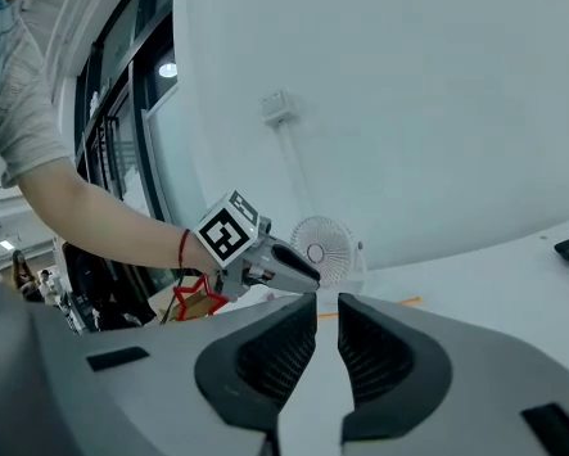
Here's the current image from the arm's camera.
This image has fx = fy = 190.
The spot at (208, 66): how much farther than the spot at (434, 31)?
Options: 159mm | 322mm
322mm

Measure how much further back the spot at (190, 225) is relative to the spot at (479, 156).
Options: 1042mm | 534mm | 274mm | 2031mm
1042mm

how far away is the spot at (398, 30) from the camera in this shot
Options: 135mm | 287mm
287mm

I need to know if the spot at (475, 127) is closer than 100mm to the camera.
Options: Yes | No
No

